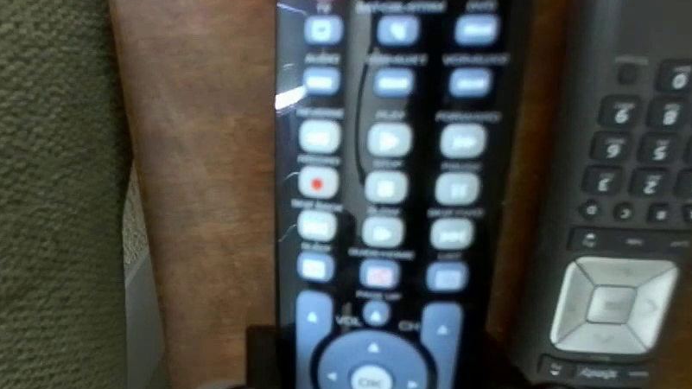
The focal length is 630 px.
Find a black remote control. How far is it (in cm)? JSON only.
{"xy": [403, 37], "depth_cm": 11.9}
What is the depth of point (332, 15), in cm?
12.1
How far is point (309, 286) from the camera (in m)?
0.14
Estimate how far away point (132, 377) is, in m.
0.28
